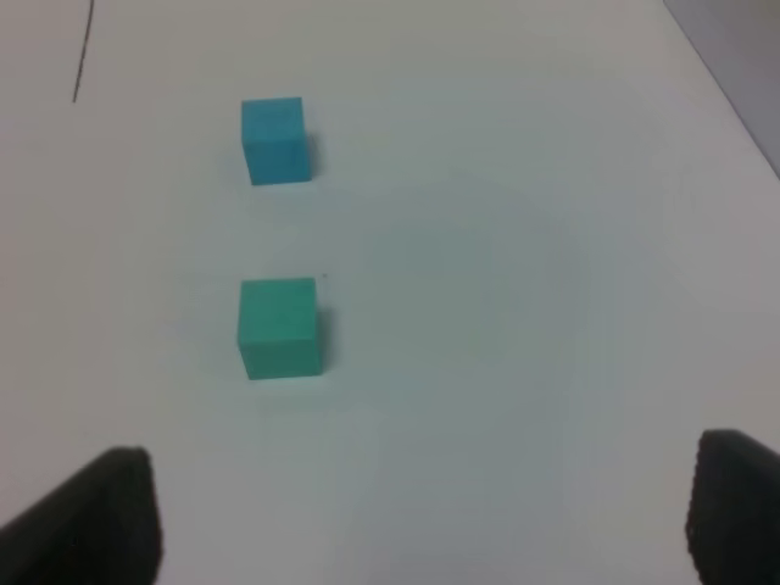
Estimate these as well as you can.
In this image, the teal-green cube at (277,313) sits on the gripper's left.
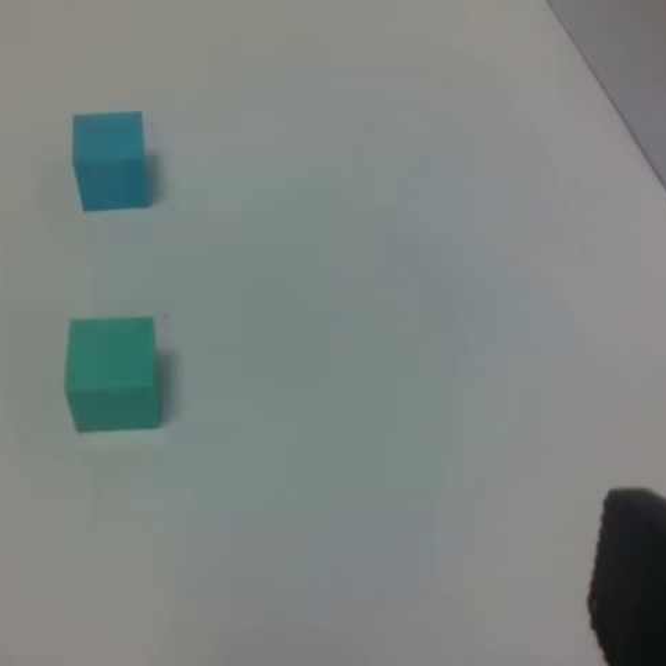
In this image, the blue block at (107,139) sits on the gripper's left.
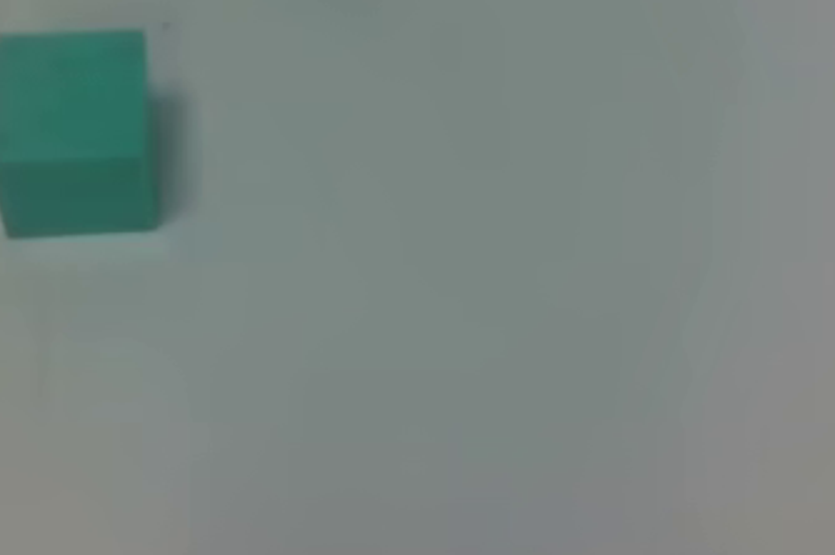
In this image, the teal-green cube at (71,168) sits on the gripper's left.
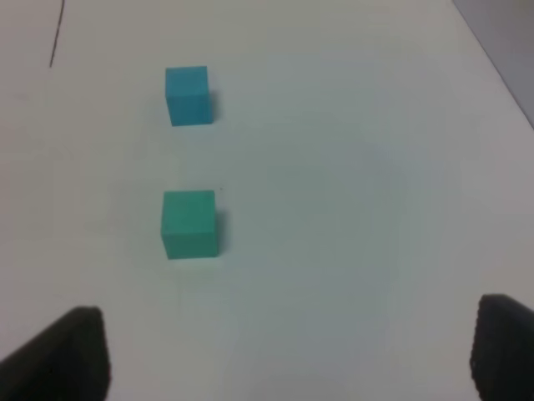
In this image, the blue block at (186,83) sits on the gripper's left.
